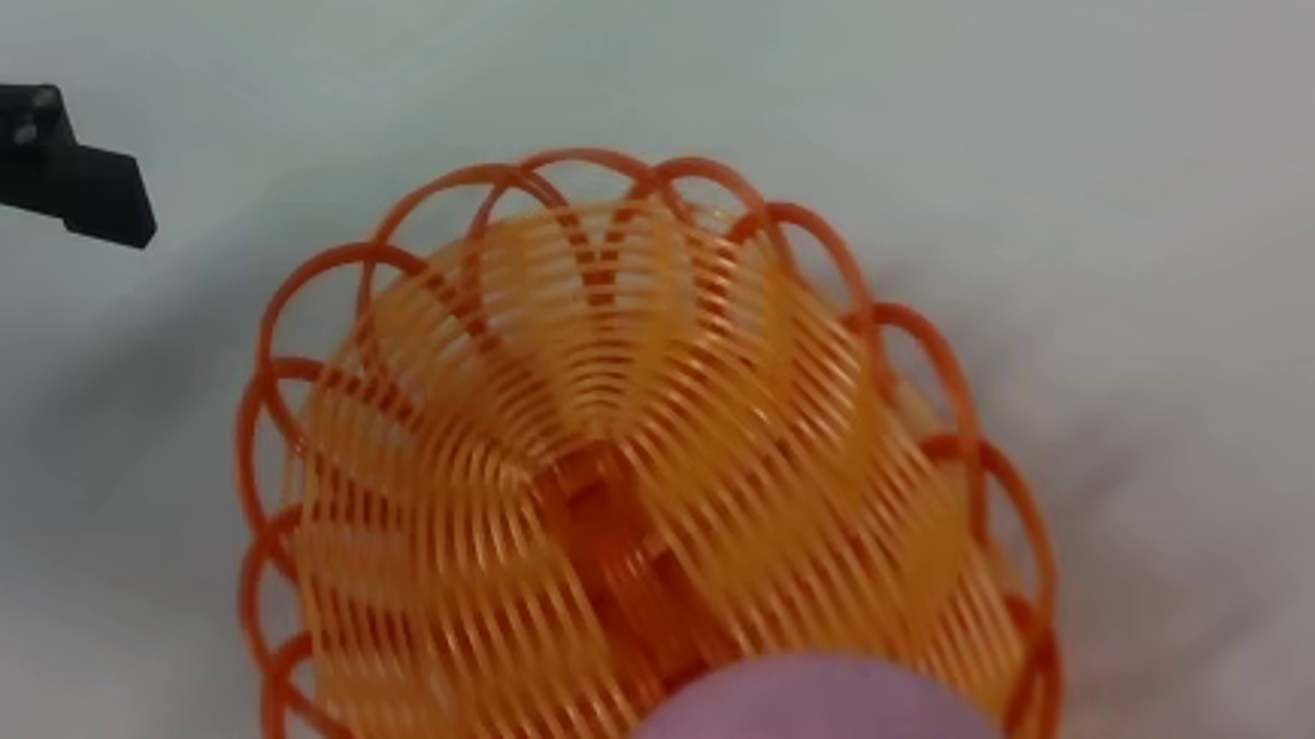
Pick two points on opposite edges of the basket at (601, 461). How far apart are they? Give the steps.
True size ~ 12.7 cm
Opposite edges: (246, 519), (987, 442)
Size in the image = sqrt((987 - 246)**2 + (519 - 442)**2) = 745 px
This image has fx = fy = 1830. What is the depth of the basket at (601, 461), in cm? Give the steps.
Depth = focal length * true size / size in the image = 1830 * 12.7 / 745 = 31.2 cm
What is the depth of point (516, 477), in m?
0.347
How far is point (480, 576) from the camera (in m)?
0.333
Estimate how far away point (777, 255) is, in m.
0.329
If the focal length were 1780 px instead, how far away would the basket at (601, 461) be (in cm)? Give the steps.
Depth = focal length * true size / size in the image = 1780 * 12.7 / 745 = 30.3 cm
